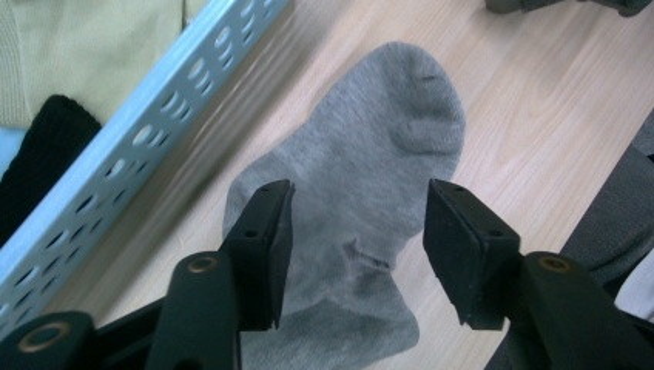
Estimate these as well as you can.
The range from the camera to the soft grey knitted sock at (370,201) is 0.18 m.
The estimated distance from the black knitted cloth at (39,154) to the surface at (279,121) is 0.10 m.
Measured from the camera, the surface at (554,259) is 0.07 m away.
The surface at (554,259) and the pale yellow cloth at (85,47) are 0.19 m apart.
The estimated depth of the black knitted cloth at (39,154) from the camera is 0.14 m.
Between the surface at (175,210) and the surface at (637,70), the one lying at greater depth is the surface at (637,70).
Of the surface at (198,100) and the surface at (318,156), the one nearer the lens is the surface at (198,100).
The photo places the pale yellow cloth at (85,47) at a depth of 0.15 m.
